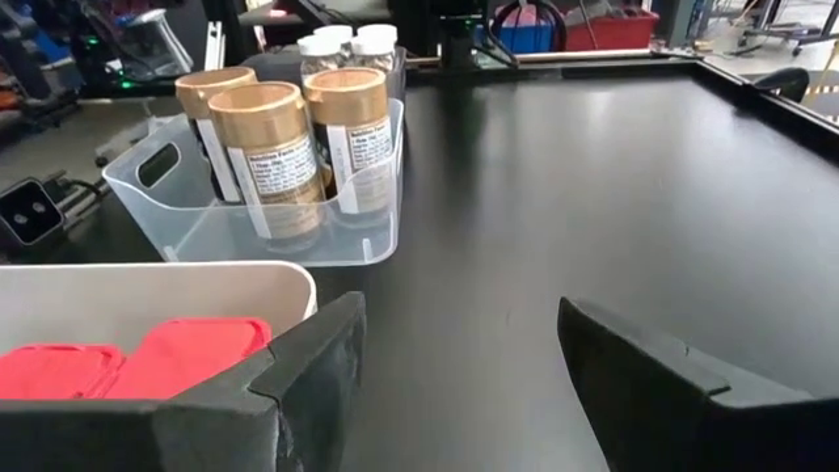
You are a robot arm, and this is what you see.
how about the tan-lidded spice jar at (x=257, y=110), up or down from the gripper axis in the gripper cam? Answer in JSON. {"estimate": "up"}
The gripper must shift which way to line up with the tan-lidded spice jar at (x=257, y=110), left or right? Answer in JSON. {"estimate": "left"}
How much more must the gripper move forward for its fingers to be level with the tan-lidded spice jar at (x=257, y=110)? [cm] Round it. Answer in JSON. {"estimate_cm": 17}
